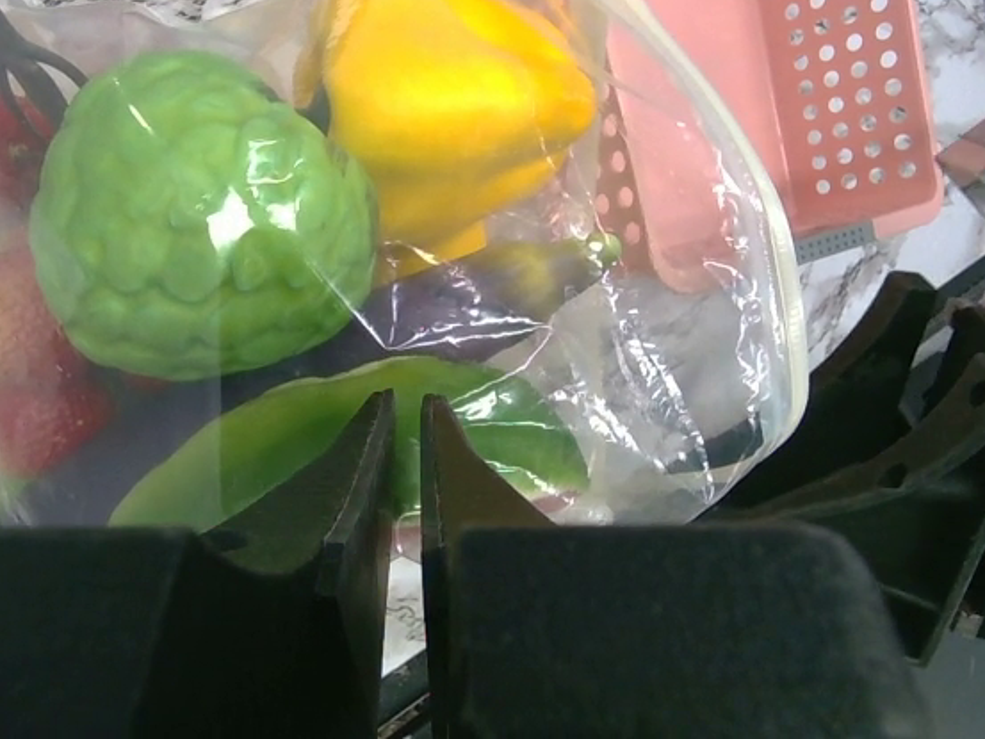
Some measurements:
Input: Direction check: does moving the food at [246, 453] to the yellow pepper at [460, 97] mean going left or right in the image?
Output: right
Input: Would the fingertips go beyond being level with the yellow pepper at [460, 97] if the gripper moved 4.6cm the way it points?
Output: Nope.
Input: With respect to the picture, does the green knobbly fruit at [203, 227] head down or up to reach the food at [246, 453]?
Output: down
Input: For a robot that picked up the green knobbly fruit at [203, 227], which way would it carry it to reach the yellow pepper at [460, 97], left or right in the frame?
Output: right
Input: Which way in the image, up or down, should the robot move the food at [246, 453] to put it at the yellow pepper at [460, 97]?
Output: up
